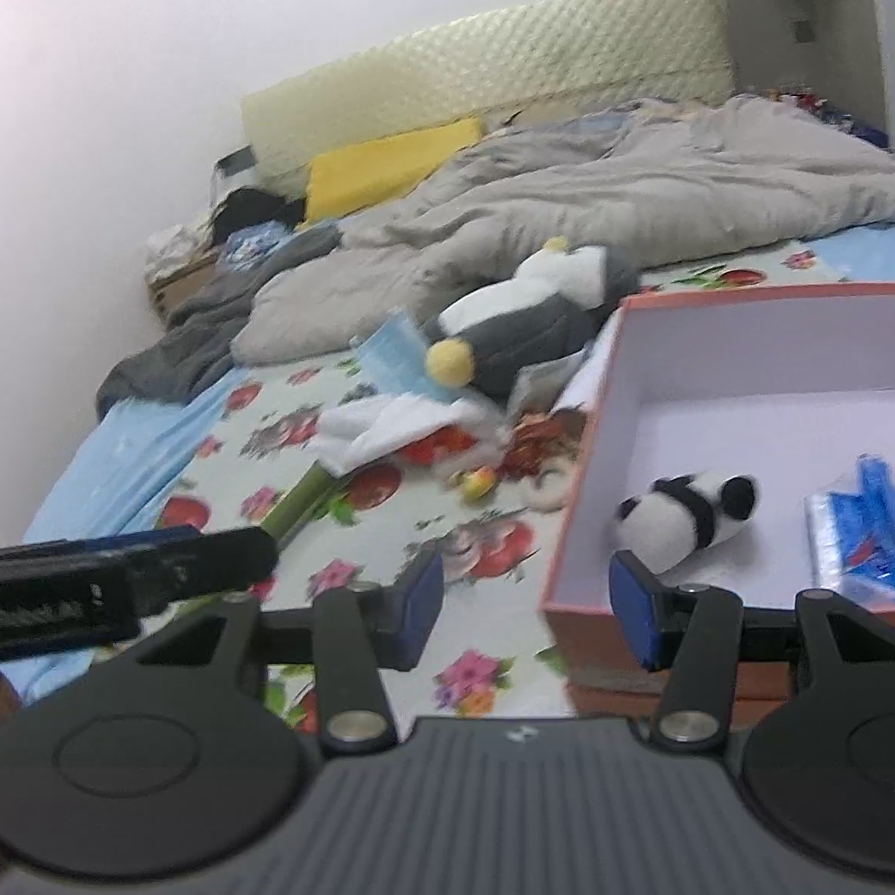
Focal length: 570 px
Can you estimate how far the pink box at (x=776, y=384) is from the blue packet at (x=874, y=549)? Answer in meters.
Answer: Approximately 0.234 meters
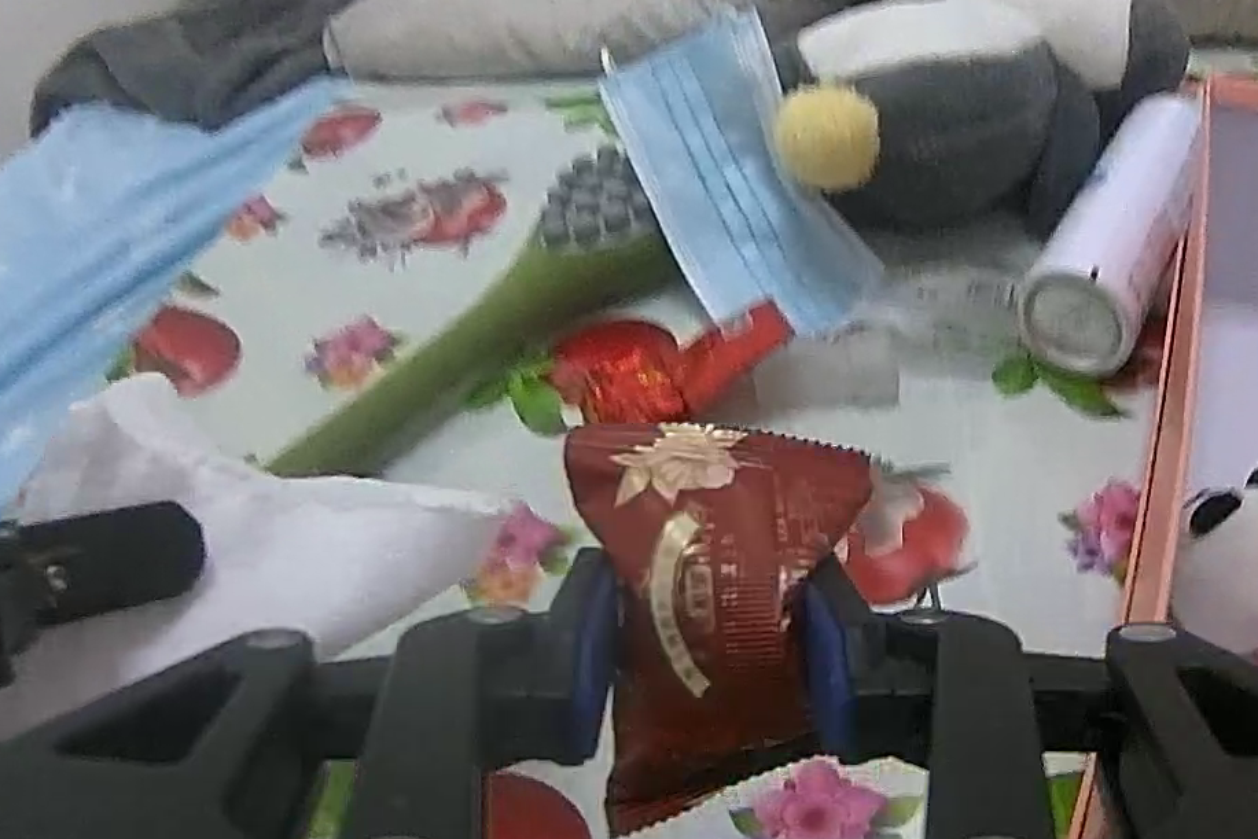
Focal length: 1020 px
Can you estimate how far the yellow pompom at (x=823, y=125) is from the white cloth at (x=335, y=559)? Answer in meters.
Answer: Approximately 0.334 meters
